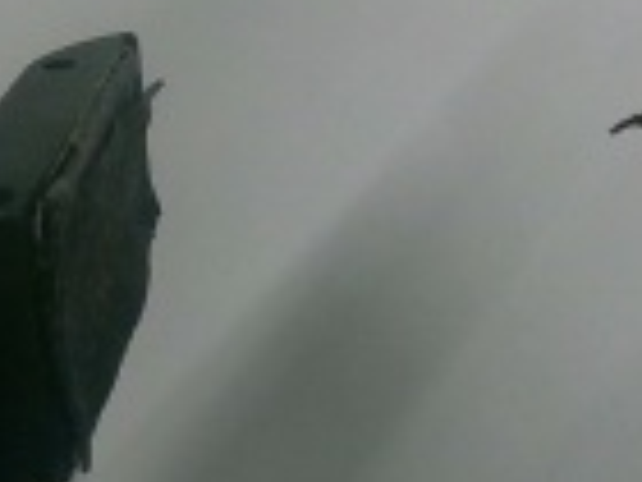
Between the spot at (378,300) and the spot at (112,57), the one closer to the camera is the spot at (112,57).
The spot at (25,218) lies at roughly 7.4 cm from the camera.
The real-world distance between the spot at (112,25) and the spot at (112,57) is approximately 5.4 cm.
Relative to the camera, the spot at (254,374) sits at a depth of 13.6 cm.
Along the camera's viewing axis, the spot at (291,268) is 14.0 cm out.
From the viewpoint of this photo, the spot at (525,66) is 15.2 cm away.
